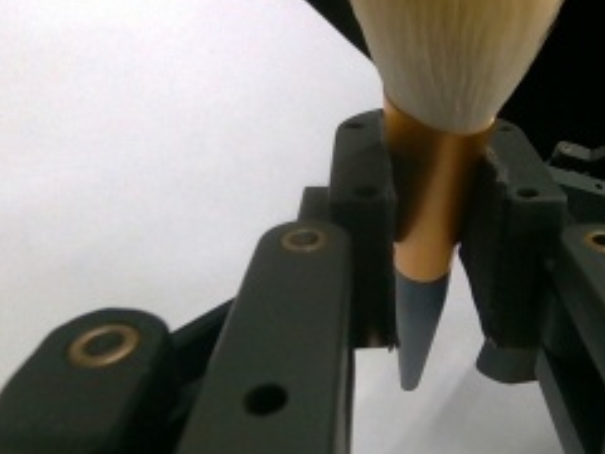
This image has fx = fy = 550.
- depth order pixel (x=213, y=170) vs the brush @ (x=452, y=61) - farther: pixel (x=213, y=170)
- pixel (x=39, y=119) compared to pixel (x=472, y=64), nearer: pixel (x=472, y=64)
- depth of pixel (x=49, y=170) (mm): 295
- the brush @ (x=452, y=61)–pixel (x=243, y=34) distance (mm): 445
- pixel (x=59, y=210) depth value (mm): 280
- depth to pixel (x=243, y=34) (mm): 493
